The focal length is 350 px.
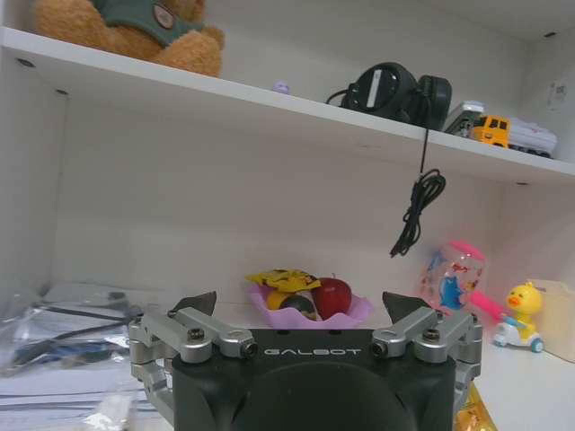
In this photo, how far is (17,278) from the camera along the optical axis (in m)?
0.440

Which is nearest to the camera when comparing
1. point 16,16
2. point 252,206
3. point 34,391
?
point 34,391

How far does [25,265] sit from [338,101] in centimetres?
59.1

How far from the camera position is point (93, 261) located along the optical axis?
0.598 meters

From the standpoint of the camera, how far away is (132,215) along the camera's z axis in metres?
0.610

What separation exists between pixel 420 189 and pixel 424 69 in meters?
0.426

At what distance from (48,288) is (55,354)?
0.256m

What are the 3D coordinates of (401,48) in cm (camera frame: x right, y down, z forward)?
(24.8, -35.7, 73.2)

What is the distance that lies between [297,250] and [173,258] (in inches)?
9.45

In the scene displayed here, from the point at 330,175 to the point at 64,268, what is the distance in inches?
20.08

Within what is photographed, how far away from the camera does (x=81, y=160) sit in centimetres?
57.5

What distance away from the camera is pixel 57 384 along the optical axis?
0.336 meters

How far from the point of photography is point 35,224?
1.588ft

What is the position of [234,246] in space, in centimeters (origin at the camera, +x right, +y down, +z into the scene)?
(-9.4, 5.3, 67.1)

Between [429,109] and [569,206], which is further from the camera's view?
[569,206]

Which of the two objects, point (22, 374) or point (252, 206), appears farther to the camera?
point (252, 206)

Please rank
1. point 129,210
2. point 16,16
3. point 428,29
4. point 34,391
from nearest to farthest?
point 34,391, point 16,16, point 129,210, point 428,29

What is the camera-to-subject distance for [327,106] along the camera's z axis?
44.7 cm

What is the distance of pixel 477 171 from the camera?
722 mm

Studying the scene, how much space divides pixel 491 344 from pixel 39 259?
780mm

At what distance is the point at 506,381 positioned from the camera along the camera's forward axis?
50.3cm

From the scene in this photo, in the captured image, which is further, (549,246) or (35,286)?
(549,246)

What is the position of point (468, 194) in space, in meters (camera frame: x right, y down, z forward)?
(0.441, -0.058, 0.831)
